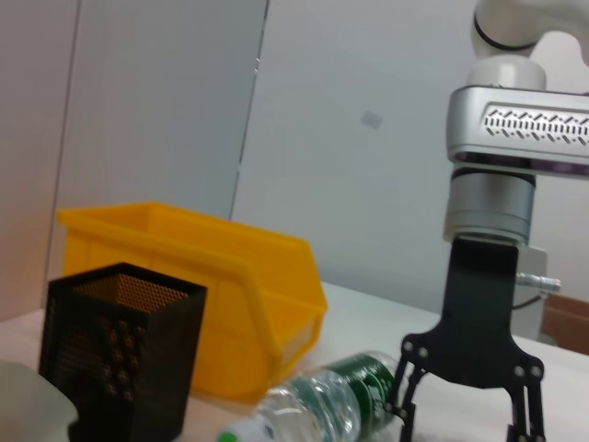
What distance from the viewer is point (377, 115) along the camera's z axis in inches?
34.54

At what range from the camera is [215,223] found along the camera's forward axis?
58.1 centimetres

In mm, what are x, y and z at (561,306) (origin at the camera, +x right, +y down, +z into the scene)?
(1166, 353, 2416)

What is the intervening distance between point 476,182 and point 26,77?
38.5 centimetres

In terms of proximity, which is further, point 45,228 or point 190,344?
point 45,228

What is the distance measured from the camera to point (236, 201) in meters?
0.952

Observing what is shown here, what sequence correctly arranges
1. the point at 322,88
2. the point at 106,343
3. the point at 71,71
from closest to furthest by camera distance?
the point at 106,343
the point at 71,71
the point at 322,88

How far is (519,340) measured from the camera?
0.758 m

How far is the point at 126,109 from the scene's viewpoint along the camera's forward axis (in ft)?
2.057

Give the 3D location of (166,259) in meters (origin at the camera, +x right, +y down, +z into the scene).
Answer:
(-0.098, 0.029, 0.449)

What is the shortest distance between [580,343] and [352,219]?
1877 millimetres

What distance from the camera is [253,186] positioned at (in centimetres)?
94.1

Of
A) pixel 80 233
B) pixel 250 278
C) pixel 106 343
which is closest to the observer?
pixel 106 343

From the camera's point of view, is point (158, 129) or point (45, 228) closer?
point (45, 228)

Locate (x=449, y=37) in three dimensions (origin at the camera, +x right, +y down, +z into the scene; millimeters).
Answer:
(240, -278, 842)

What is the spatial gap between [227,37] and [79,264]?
444 mm

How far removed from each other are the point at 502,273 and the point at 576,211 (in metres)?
2.330

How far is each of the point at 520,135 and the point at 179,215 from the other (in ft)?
1.193

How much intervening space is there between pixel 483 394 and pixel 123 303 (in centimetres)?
37.4

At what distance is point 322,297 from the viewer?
1.798 ft

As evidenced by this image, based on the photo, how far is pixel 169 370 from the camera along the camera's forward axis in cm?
35.6

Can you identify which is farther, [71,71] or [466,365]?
[71,71]

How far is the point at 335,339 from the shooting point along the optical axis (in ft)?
2.112
